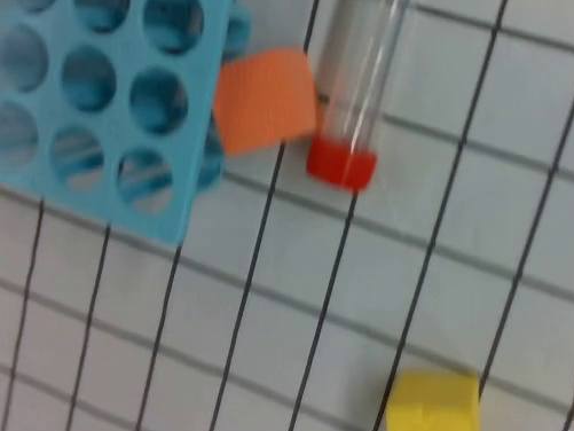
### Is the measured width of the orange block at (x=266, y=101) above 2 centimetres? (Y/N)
Y.

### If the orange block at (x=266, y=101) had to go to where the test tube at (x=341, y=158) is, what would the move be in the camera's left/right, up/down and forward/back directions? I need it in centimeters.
Right by 3.0 centimetres / down by 2.2 centimetres / forward by 1.4 centimetres.

